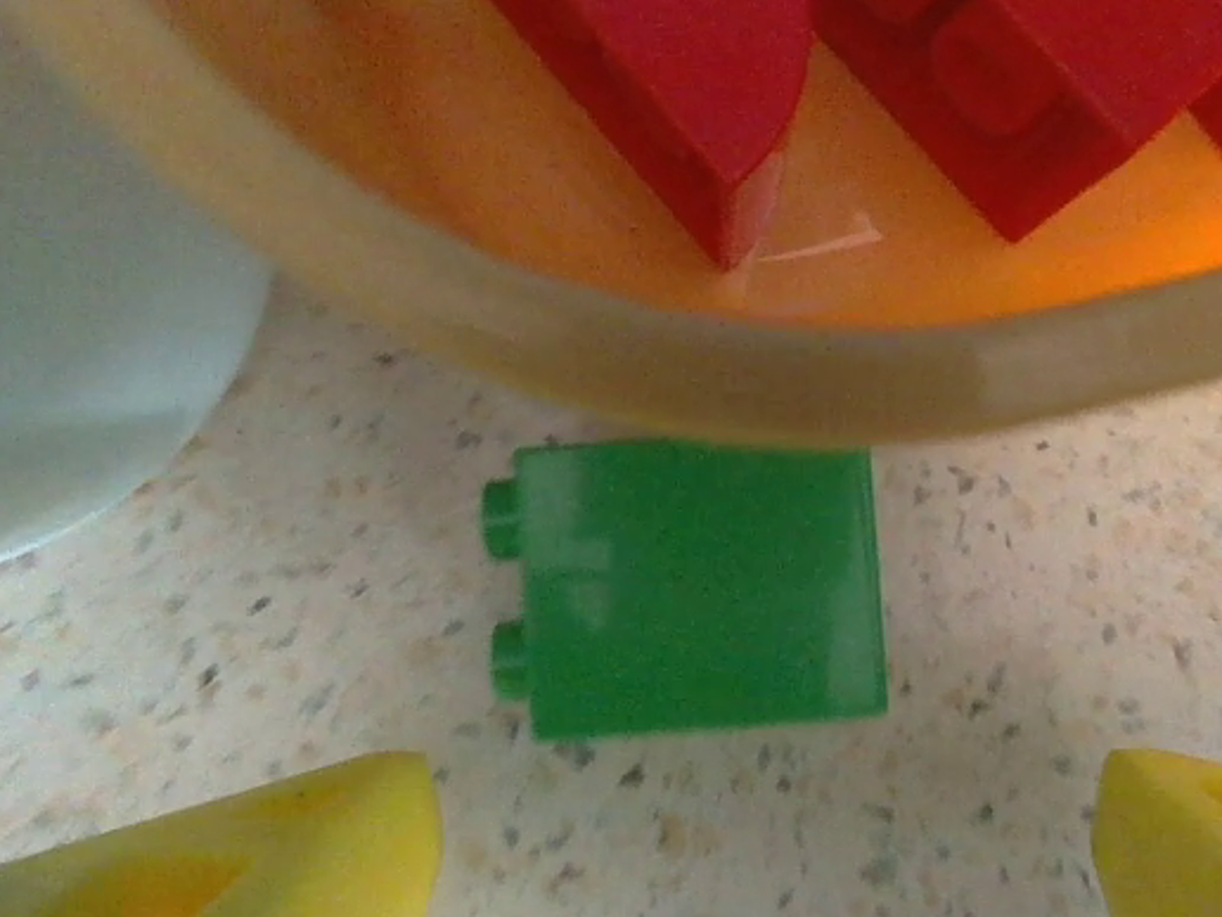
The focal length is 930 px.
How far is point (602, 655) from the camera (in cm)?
9.7
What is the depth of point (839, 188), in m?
0.112
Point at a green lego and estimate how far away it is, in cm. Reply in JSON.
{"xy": [692, 588], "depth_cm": 9.8}
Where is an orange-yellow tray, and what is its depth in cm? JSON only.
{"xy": [702, 361], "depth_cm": 4.6}
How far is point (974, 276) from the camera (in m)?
0.112
